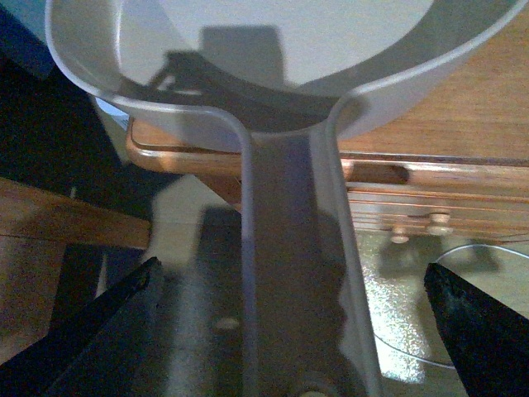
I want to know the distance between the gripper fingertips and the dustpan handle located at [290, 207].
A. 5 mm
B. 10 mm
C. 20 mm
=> C.
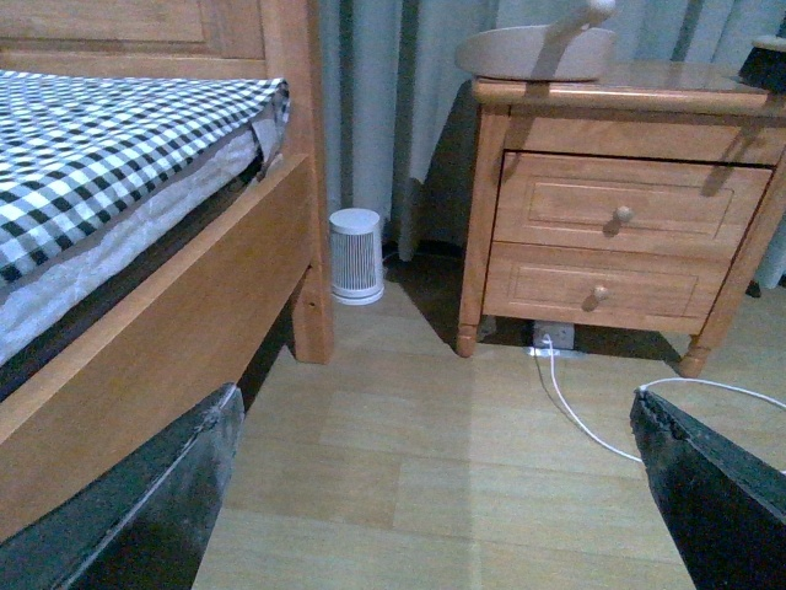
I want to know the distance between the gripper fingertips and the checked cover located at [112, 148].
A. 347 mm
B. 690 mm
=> A.
